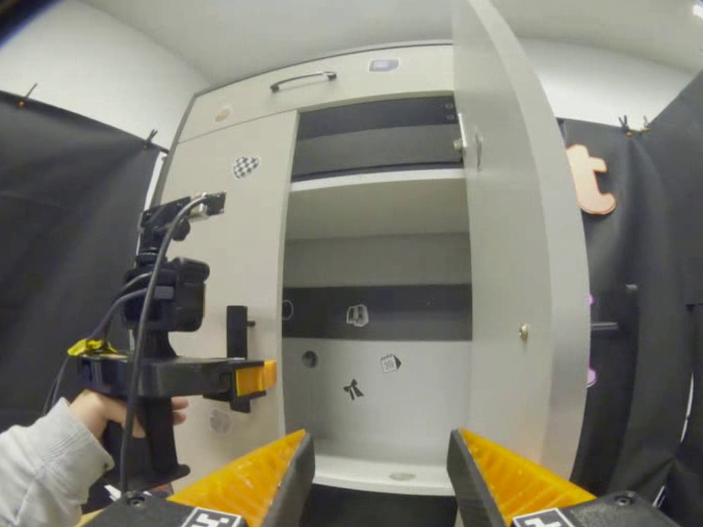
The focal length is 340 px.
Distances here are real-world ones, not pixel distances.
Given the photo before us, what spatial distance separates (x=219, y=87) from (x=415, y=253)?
0.56 metres

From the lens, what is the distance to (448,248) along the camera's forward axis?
60.9 centimetres

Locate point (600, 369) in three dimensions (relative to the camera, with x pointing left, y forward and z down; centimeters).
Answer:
(-68.0, 67.8, 30.6)

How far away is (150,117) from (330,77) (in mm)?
1179

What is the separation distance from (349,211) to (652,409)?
1.04 metres

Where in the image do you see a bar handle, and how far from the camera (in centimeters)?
(304, 80), 47.8 centimeters

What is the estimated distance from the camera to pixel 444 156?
585 millimetres

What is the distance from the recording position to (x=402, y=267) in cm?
63.0

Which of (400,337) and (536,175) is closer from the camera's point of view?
(536,175)

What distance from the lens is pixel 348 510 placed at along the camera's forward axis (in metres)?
0.43

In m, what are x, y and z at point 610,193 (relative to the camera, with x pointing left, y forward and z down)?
(-0.784, 0.781, -0.281)

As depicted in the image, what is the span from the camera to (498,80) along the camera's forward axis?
0.14 m

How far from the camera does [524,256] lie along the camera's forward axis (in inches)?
5.09

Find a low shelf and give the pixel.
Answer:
(376, 475)

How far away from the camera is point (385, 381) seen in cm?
59.1

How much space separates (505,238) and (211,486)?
0.615 feet

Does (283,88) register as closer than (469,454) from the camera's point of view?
No

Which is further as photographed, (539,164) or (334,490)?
(334,490)

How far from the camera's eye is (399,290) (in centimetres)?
62.2
